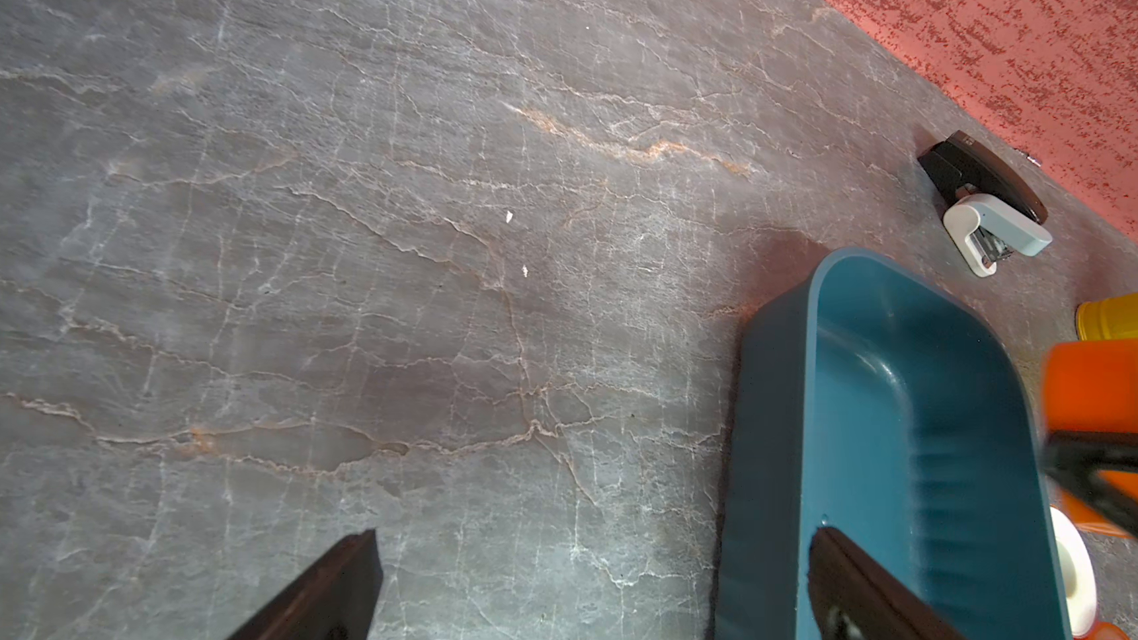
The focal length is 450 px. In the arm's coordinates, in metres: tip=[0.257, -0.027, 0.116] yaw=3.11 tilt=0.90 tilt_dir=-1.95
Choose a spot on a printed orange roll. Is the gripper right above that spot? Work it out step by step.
Printed orange roll: at (1108, 381)
Going straight down, the gripper lands at: (490, 518)
Offset right in the image ≈ 0.188 m
Offset up in the image ≈ 0.043 m
Image right, in the arm's axes = (cos(yaw), sin(yaw)) = (cos(3.11), sin(3.11)) = (-1.000, 0.032)
Image up, in the arm's axes = (-sin(yaw), cos(yaw)) = (-0.032, -1.000)
Move = offset right * image right + offset up * image up = 0.188 * (-1.000, 0.032) + 0.043 * (-0.032, -1.000) = (-0.189, -0.037) m
Goal = tip + move = (0.257, -0.027) + (-0.189, -0.037) = (0.068, -0.064) m
Distance to move = sqrt((-0.189)^2 + (-0.037)^2) = 0.193 m
Lined up (within 0.02 m)? 0.193 >= 0.02, so no
